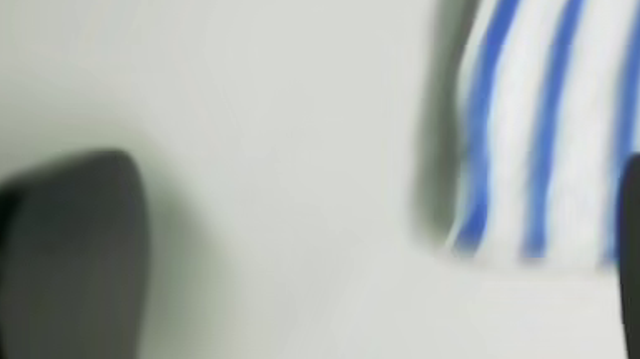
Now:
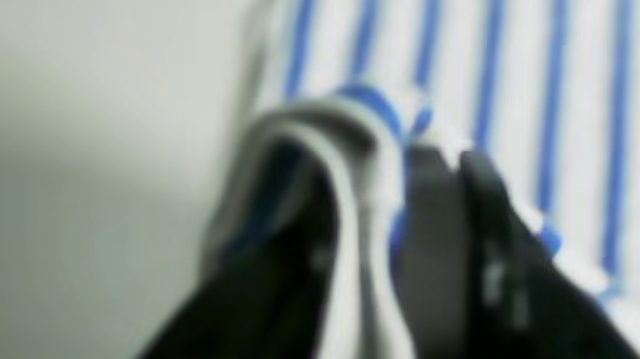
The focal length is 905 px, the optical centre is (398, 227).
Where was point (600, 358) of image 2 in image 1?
on the gripper
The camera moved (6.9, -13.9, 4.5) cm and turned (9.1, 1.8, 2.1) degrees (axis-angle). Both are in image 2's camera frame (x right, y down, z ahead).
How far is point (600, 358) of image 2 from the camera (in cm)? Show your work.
Match in image 1: it moves with the camera, so can't triangulate
Estimated depth ≈ 8.3 cm
